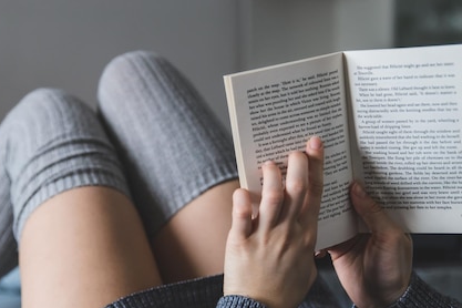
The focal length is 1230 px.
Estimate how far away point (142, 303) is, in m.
1.212
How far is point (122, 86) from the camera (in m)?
1.473
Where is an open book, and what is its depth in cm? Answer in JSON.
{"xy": [372, 133], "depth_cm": 114.2}
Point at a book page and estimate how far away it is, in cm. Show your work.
Location: (291, 124)
Edge pixels: (267, 69), (347, 237)
Apparent size = √((347 - 267)² + (237 - 69)²) = 186 px
Physical size ≈ 17.0 cm
Depth = focal length · physical size / apparent size = 1230 · 17.0 / 186 = 112.4 cm
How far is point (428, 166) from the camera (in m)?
1.146
